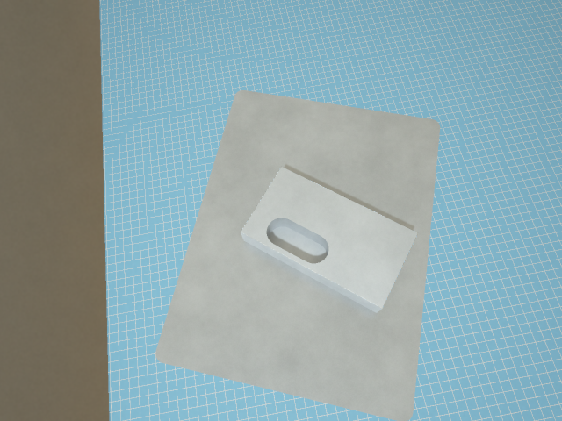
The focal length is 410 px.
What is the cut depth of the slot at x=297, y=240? 3 centimetres
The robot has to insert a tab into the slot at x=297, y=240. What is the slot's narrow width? 3 centimetres
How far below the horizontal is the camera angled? 69 deg
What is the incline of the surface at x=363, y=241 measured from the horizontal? 0 deg
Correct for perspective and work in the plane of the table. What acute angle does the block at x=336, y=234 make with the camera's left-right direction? 30 deg
